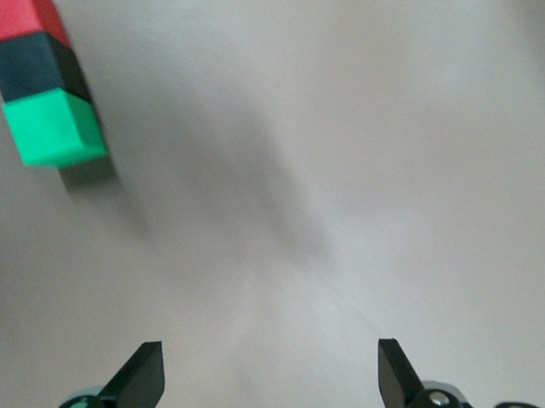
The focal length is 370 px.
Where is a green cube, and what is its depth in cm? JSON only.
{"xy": [54, 127], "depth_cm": 21.2}
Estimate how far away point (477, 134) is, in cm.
27.6
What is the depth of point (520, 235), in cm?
28.4
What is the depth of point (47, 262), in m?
0.252
